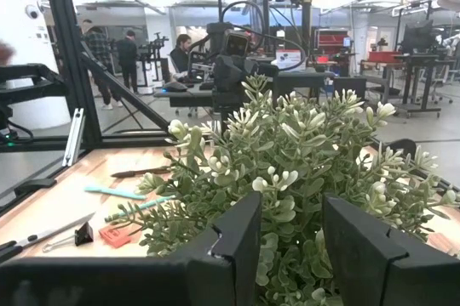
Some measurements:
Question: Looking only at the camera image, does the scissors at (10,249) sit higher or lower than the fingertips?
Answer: The scissors at (10,249) is lower in the camera image.

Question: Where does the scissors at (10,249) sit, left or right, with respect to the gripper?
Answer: Left, I think.

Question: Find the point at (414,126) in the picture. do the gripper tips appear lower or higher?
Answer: The gripper tips are lower in the picture.

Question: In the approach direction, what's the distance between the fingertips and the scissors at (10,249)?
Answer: 0.183 m more.

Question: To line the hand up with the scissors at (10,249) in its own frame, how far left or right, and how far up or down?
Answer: Shift 0.331 m to the left and 0.177 m down.

